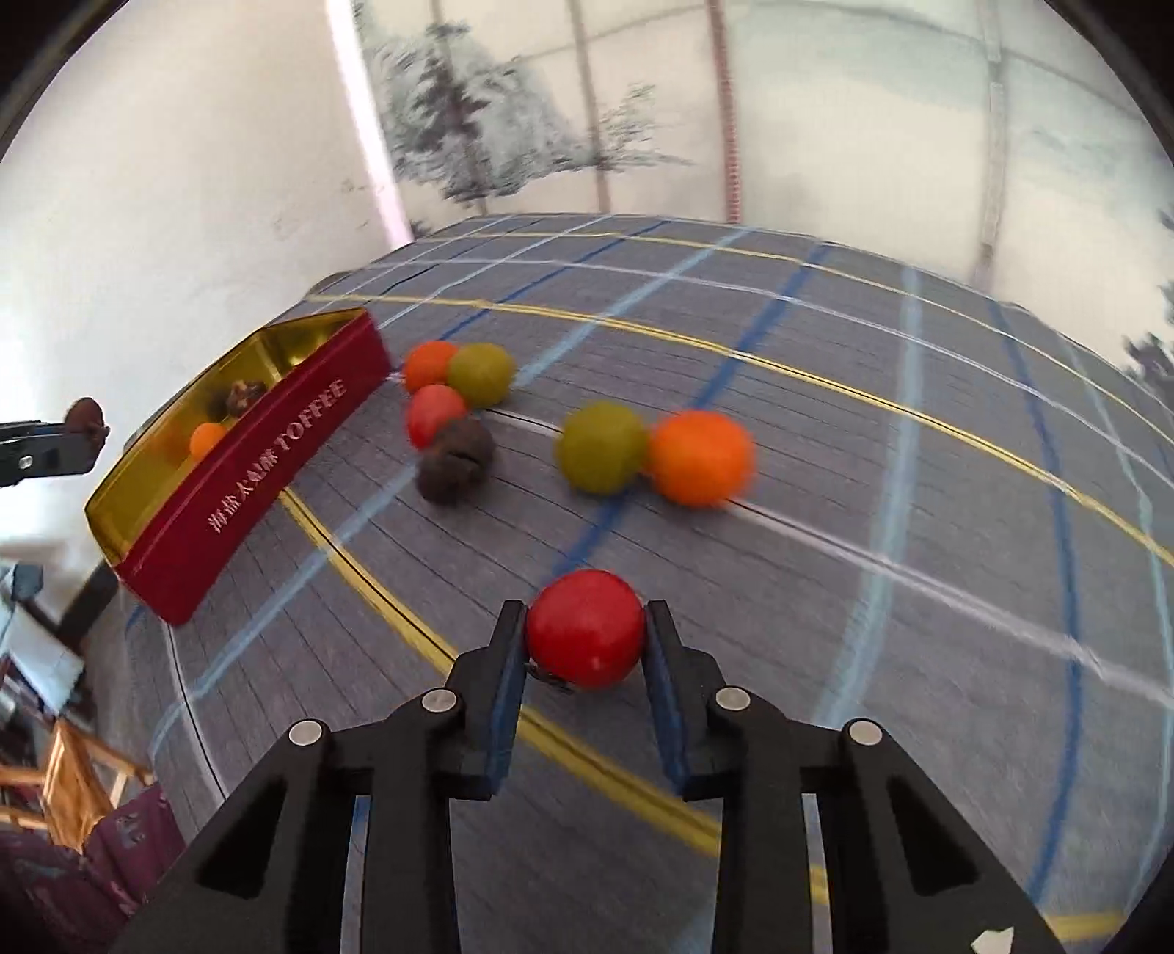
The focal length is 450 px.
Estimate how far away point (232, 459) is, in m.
0.185
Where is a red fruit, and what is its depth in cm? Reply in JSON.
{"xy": [585, 624], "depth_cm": 10.5}
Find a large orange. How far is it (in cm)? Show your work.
Location: (698, 455)
Opposite edges: (647, 458), (753, 458)
Apparent size = 753 - 647 = 106 px
Physical size ≈ 3.9 cm
Distance = focal length · physical size / apparent size = 450 · 3.9 / 106 = 16.6 cm
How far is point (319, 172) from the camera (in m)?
1.199
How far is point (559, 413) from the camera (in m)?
0.227
